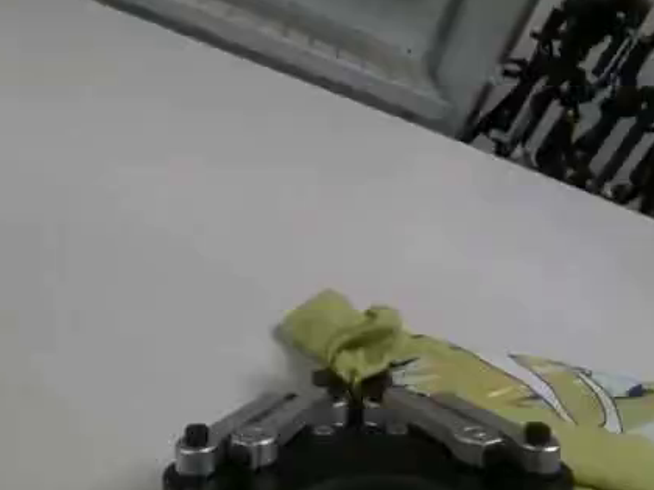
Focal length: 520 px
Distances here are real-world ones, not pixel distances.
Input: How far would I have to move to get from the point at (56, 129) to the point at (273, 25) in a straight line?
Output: 34 in
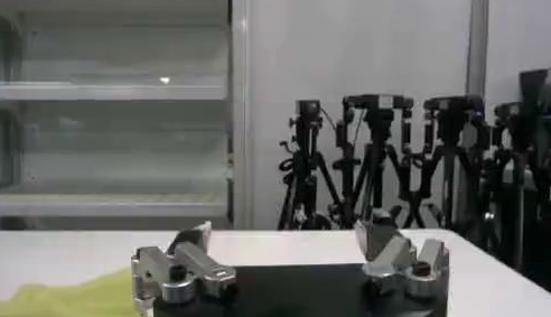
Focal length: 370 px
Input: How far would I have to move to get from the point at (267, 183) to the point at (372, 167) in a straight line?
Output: 22 in
